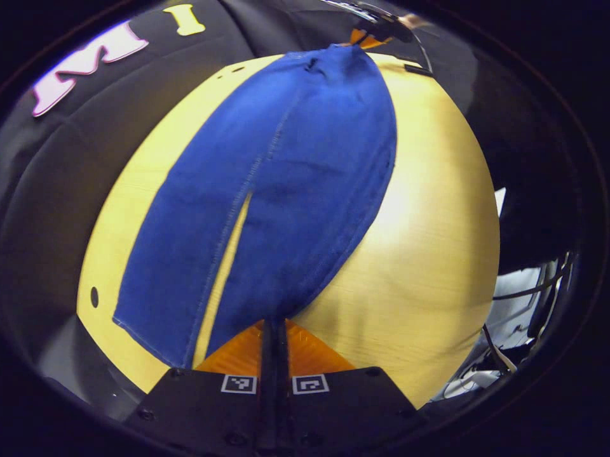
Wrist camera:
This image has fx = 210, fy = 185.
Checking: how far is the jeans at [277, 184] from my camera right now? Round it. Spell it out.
Eight inches.

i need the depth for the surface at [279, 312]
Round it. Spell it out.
Six inches.

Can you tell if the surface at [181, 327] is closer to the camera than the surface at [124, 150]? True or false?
True.

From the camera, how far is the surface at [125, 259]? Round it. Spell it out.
Eight inches.

